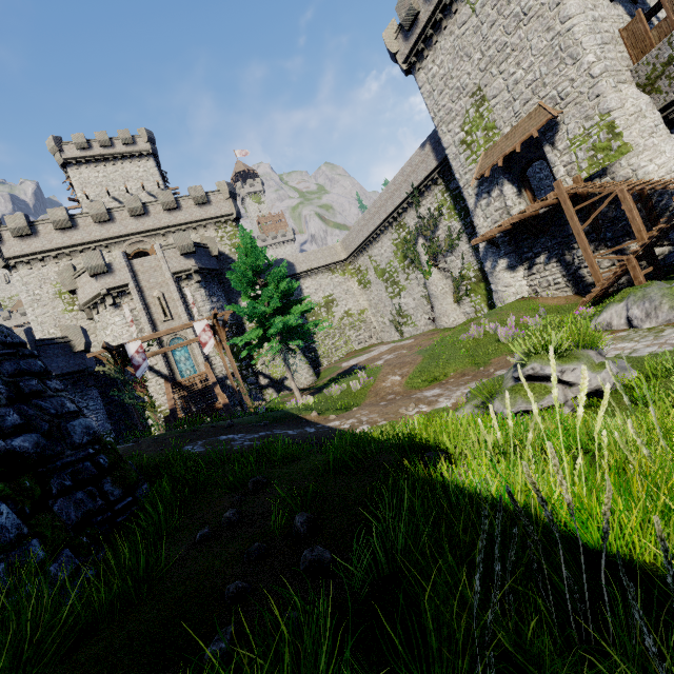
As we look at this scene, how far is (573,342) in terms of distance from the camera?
806cm

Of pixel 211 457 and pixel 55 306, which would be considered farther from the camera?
pixel 55 306

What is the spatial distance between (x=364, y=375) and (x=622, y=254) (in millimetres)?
14578

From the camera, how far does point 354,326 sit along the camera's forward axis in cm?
4759

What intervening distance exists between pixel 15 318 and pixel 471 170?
298 ft

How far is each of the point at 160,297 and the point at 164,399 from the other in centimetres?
870

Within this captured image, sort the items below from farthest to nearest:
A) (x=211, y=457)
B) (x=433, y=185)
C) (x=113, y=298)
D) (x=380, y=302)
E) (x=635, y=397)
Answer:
(x=380, y=302), (x=433, y=185), (x=113, y=298), (x=211, y=457), (x=635, y=397)

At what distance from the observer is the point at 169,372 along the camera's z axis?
27922mm

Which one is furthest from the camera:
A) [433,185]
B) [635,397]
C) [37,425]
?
[433,185]

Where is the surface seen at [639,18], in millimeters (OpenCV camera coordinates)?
(14586, -15347, 16234)

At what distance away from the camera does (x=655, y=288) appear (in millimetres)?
11031

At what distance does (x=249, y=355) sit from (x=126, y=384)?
15.1 m

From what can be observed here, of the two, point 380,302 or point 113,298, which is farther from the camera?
point 380,302

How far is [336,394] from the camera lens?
719 inches

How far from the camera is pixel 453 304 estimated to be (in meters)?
33.4

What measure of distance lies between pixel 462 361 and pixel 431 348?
4406 mm

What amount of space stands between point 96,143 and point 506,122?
4707 cm

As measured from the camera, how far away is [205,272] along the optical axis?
31.2 meters

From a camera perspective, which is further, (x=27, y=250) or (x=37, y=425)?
(x=27, y=250)

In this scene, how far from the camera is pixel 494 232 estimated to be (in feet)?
71.8

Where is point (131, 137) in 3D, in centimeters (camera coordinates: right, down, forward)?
(-2638, -2558, 4319)

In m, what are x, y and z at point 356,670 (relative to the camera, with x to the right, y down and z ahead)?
(0.10, 1.78, 1.80)

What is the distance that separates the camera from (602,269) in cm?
1814
